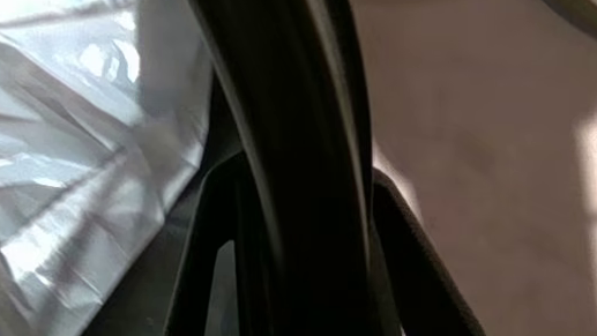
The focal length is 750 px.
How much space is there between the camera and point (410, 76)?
0.361 meters

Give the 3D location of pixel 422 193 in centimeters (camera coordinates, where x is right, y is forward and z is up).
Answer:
(6.2, 39.4, -1.4)

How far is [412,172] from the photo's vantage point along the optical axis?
38.8 centimetres

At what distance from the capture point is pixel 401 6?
0.345 metres

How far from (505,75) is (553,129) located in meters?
0.039

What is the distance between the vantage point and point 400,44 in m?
0.354

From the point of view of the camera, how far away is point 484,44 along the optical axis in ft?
1.158

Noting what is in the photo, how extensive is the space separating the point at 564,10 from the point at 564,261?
0.139 metres

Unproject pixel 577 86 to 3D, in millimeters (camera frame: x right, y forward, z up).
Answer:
(128, 362, 37)

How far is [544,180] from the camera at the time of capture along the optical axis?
38.7 centimetres

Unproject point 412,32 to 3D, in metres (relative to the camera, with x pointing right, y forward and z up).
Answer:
(0.050, 0.351, 0.061)

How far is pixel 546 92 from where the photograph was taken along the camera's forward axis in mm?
364

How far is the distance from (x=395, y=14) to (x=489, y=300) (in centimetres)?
17.5

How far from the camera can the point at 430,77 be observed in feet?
1.185

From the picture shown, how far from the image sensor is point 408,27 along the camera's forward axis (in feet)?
1.148
